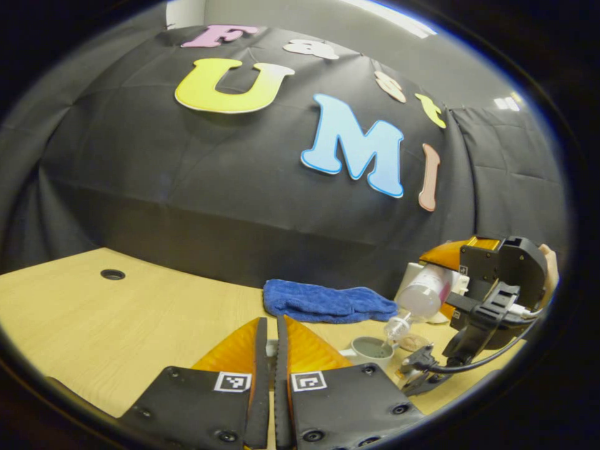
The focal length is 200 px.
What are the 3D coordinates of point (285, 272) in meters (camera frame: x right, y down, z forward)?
(-0.036, 0.148, 0.535)

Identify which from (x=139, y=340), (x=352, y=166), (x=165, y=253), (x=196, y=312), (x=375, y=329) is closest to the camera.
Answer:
(x=139, y=340)

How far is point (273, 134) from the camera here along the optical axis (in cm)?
49.9

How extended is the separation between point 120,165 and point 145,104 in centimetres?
22.5

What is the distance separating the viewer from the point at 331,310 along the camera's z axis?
397 mm

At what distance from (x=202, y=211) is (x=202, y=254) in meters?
0.128

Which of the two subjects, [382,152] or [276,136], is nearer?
[276,136]

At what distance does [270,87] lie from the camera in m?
0.475

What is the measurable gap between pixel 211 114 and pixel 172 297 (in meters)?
0.524

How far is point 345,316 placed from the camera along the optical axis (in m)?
0.409

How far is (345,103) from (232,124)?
16.31 inches

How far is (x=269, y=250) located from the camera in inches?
20.24

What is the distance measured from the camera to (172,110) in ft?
1.247

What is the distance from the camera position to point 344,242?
0.576m

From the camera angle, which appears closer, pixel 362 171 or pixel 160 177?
pixel 160 177

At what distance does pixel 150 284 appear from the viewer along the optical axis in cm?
31.0

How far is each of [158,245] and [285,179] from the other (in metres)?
0.393

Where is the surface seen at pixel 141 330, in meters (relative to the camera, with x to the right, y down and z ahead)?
(-0.200, 0.160, 0.162)

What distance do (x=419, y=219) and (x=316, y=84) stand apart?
68.2 centimetres

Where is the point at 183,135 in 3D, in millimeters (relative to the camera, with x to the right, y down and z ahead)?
(-292, -273, 407)

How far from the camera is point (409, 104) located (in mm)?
679

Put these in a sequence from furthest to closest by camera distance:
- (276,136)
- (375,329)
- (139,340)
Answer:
1. (276,136)
2. (375,329)
3. (139,340)

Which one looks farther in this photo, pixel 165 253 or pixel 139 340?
pixel 165 253
